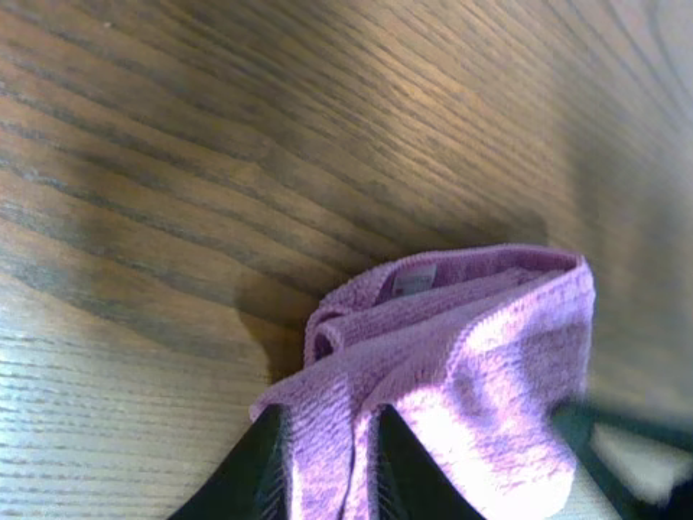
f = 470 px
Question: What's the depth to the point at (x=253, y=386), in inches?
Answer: about 6.9 inches

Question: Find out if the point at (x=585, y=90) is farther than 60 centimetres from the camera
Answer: no

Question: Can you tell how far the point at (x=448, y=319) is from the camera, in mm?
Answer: about 167 millimetres

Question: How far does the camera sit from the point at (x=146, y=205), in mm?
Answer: about 147 millimetres

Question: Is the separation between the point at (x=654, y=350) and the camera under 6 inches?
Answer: no

